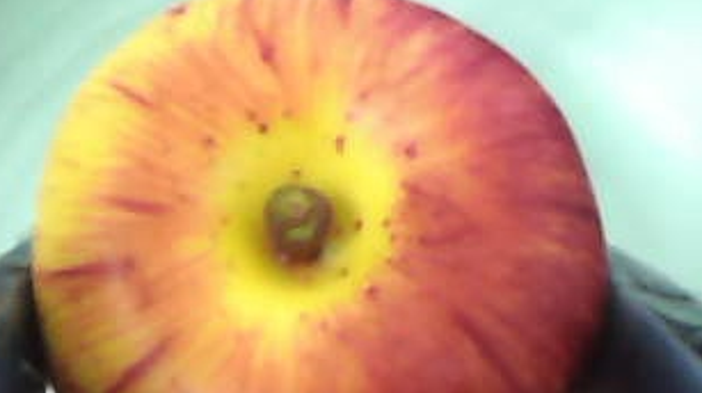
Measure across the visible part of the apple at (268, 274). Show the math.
Real size ≈ 5.9 cm
Opposite edges: (36, 295), (601, 245)
Size in the image = sqrt((601 - 36)^2 + (295 - 245)^2) = 567 px
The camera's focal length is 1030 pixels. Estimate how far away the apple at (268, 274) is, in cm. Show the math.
Depth = focal length * real size / size in the image = 1030 * 5.9 / 567 = 10.7 cm
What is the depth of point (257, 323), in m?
0.098
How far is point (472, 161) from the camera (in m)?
0.105
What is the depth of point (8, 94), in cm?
21.3
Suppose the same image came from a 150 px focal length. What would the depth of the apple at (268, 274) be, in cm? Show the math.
Depth = focal length * real size / size in the image = 150 * 5.9 / 567 = 1.6 cm
